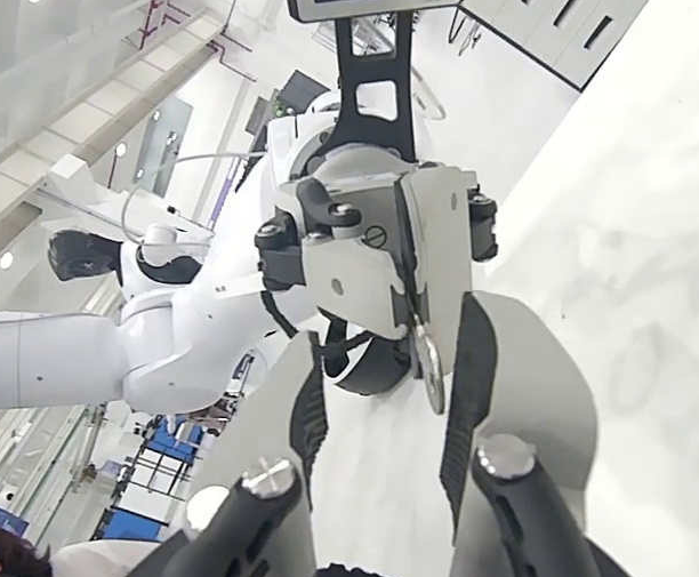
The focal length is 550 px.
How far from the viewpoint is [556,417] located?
0.094 metres

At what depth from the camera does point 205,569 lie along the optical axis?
6.9 centimetres

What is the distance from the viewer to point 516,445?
8.5cm

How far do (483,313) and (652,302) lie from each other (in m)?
0.196

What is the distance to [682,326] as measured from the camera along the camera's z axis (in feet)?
0.783

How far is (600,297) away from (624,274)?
18 millimetres

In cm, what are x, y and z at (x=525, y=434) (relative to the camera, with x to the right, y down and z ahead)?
(3.1, 2.5, 9.2)

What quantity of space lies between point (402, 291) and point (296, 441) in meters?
0.081

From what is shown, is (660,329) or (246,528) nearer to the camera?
(246,528)

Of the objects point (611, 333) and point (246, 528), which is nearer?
point (246, 528)

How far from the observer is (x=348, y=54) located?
0.221 meters

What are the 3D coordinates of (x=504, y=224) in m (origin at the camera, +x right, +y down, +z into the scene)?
(0.142, -0.057, 0.490)

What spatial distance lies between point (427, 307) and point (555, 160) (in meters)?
0.328

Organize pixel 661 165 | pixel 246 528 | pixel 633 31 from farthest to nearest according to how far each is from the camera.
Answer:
pixel 633 31
pixel 661 165
pixel 246 528

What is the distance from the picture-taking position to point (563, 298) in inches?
13.49

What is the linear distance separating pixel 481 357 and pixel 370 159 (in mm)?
129

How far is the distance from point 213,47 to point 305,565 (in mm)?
6361

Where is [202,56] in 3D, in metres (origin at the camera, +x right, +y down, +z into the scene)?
(-1.444, -2.365, 5.773)

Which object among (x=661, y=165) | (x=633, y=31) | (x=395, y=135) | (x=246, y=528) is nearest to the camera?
(x=246, y=528)

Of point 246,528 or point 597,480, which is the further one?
point 597,480

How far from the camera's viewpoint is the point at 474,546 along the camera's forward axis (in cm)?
8.2

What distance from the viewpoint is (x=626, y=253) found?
303mm

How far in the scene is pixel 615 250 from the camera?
12.39 inches
